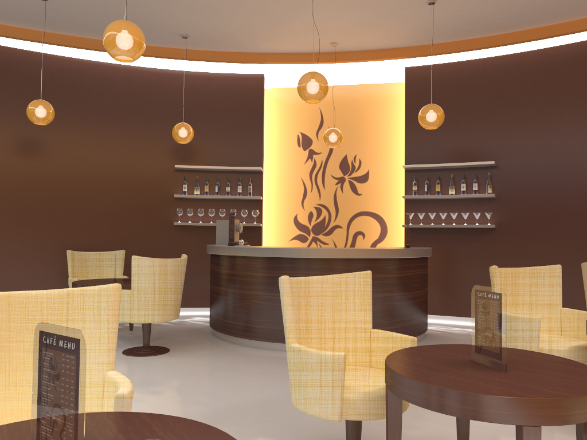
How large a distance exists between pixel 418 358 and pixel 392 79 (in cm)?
702

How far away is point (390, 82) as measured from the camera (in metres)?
8.72

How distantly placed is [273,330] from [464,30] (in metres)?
4.68

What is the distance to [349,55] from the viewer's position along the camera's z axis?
7.61 meters

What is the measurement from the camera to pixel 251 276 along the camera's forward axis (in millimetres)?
5564

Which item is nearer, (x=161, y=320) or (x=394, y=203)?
(x=161, y=320)

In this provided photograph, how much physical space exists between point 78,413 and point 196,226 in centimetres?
695

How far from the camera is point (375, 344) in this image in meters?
2.97

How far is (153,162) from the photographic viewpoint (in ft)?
25.6

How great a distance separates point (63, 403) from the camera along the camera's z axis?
3.61ft

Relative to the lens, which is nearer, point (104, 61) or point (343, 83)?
point (104, 61)

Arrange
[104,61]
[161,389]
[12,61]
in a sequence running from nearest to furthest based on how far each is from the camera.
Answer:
[161,389], [12,61], [104,61]

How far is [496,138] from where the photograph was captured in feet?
23.4

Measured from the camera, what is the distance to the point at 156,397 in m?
3.80

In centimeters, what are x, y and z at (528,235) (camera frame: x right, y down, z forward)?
(318, 21, 688)

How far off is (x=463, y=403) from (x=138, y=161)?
6.82 m

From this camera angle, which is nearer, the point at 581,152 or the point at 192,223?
the point at 581,152

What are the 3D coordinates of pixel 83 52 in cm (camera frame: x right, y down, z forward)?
(-308, -245, 745)

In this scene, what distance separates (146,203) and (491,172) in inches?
200

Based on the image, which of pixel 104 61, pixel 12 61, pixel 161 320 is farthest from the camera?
pixel 104 61

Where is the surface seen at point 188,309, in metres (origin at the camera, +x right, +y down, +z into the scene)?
(-1.64, 1.40, 7.96)

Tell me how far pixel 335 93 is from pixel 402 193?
2.05 meters

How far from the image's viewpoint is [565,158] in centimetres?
666
